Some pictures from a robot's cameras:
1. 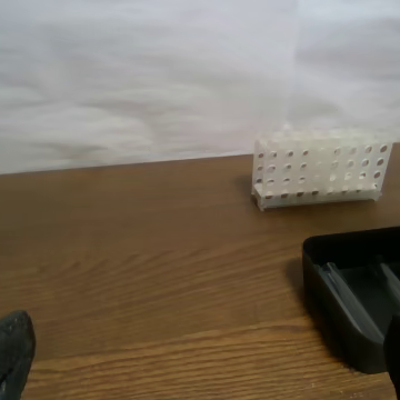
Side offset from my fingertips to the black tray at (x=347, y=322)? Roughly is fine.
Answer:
0.10 m to the right
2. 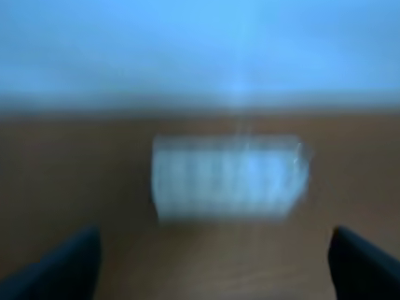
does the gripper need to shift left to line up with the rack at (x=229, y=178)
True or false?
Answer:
False
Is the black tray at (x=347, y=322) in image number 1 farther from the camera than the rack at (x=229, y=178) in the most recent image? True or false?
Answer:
False
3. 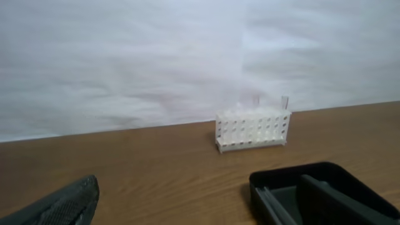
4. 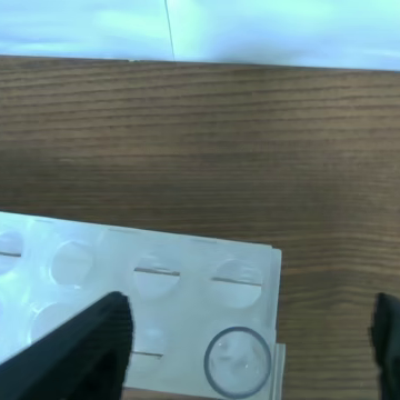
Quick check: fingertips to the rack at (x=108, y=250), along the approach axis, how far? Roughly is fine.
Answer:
0.04 m
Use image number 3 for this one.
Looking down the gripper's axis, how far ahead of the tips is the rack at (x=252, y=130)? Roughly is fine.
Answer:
0.36 m
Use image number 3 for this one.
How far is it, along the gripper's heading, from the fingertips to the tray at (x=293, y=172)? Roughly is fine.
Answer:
0.22 m
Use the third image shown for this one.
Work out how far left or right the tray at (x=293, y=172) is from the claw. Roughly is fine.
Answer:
0.18 m to the right
